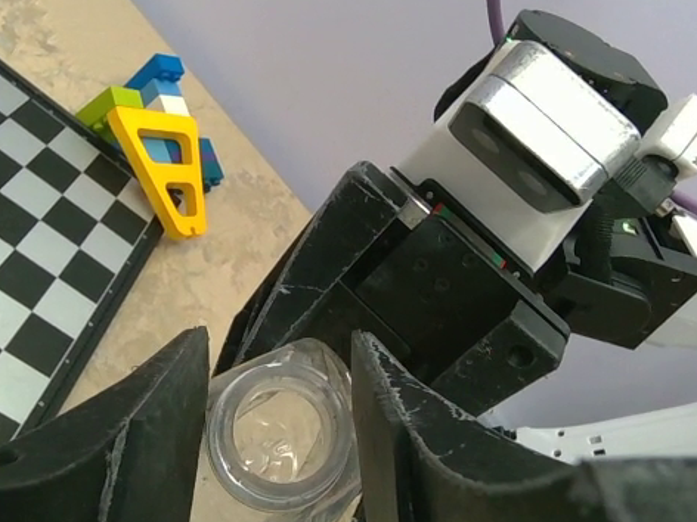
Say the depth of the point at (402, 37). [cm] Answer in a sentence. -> The point at (402, 37) is at a depth of 64.6 cm.
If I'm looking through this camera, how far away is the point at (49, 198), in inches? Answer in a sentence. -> The point at (49, 198) has a depth from the camera of 17.3 in.
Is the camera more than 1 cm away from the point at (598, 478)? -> yep
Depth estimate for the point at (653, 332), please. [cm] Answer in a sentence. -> Looking through the camera, the point at (653, 332) is about 30.5 cm away.
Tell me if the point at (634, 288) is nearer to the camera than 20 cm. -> nope
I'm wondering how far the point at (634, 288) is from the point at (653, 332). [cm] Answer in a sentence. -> Taking depth into account, the point at (653, 332) and the point at (634, 288) are 4.5 cm apart.
